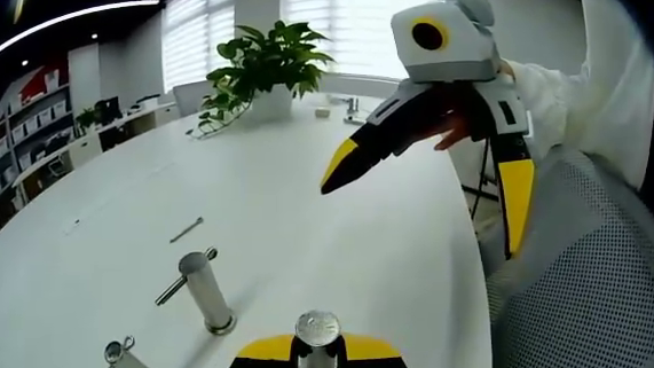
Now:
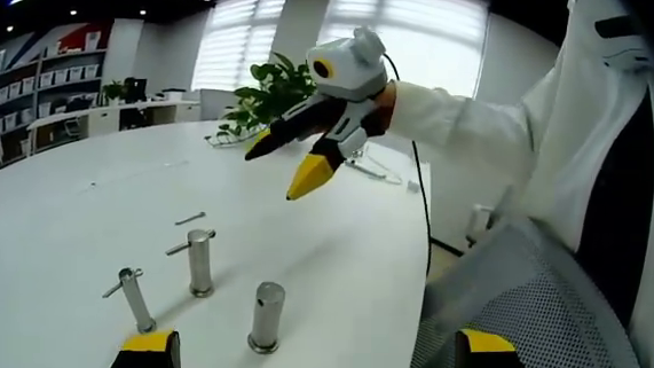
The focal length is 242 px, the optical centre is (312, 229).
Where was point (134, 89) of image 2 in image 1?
[108, 110]
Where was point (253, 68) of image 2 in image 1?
[220, 47]
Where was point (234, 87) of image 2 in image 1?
[206, 75]
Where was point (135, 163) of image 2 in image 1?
[118, 182]
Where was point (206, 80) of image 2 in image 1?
[177, 78]
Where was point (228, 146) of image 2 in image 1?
[213, 134]
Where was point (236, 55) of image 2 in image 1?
[200, 46]
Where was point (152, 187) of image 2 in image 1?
[139, 204]
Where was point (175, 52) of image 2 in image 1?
[138, 61]
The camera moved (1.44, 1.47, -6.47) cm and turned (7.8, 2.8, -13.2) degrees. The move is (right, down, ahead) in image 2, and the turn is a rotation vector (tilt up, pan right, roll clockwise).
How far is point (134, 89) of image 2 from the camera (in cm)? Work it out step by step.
In image 1: (108, 110)
Lens distortion: too large to triangulate
Estimated depth ≈ 229.3 cm
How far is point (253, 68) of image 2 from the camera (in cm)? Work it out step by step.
In image 1: (220, 47)
Lens distortion: too large to triangulate
Estimated depth ≈ 73.9 cm
